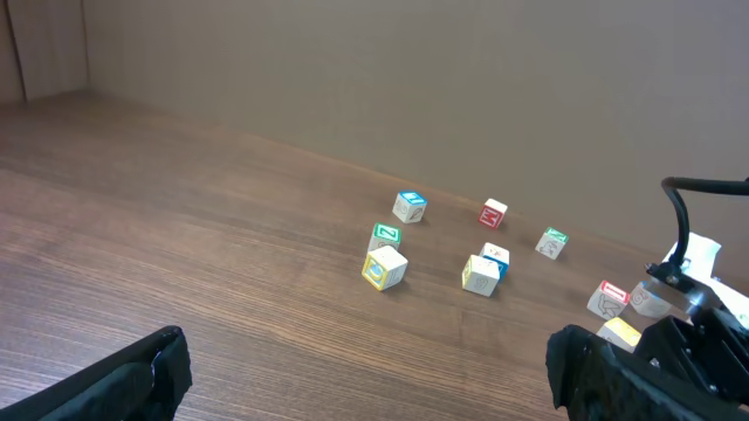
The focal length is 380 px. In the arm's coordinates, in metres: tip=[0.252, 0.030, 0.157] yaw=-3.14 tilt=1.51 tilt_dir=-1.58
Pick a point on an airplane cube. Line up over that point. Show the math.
Airplane cube: at (383, 269)
Going straight down, the gripper lands: below the picture
Error right in the picture ≈ 0.047 m
Error up in the picture ≈ 0.227 m
Picture right, in the arm's axes = (cos(yaw), sin(yaw)) = (cos(-3.14), sin(-3.14)) = (-1.000, -0.002)
Picture up, in the arm's axes = (-sin(yaw), cos(yaw)) = (0.002, -1.000)
Move = error right * picture right + error up * picture up = 0.047 * (-1.000, -0.002) + 0.227 * (0.002, -1.000) = (-0.047, -0.227) m
Target = tip + move = (0.252, 0.030) + (-0.047, -0.227) = (0.205, -0.197) m
Distance to move = sqrt((-0.047)^2 + (-0.227)^2) = 0.232 m
Lined up already (within 0.02 m)? 0.232 >= 0.02, so no
